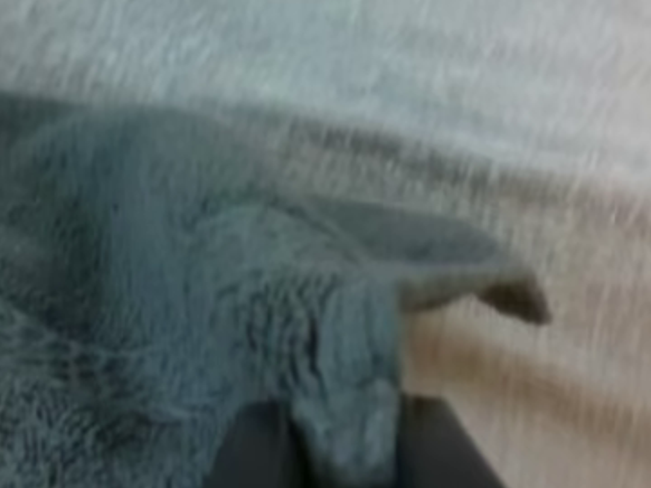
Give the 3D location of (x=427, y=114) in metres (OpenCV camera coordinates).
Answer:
(0.036, -0.046, 0.388)

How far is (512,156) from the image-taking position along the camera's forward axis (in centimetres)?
38.1

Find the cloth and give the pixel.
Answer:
(53, 338)

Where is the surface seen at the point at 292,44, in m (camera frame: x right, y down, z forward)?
(-0.012, -0.073, 0.400)

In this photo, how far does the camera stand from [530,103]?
0.381 metres

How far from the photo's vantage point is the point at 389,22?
39.2cm

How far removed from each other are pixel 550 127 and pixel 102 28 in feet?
0.564

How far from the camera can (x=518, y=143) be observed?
381mm

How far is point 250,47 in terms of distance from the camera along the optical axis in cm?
40.3

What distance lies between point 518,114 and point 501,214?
0.035 metres

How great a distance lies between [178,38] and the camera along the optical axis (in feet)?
1.342

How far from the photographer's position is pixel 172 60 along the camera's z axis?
409 millimetres

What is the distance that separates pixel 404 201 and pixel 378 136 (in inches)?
0.99

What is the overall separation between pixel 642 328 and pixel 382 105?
0.116 m

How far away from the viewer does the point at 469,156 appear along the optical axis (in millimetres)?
384
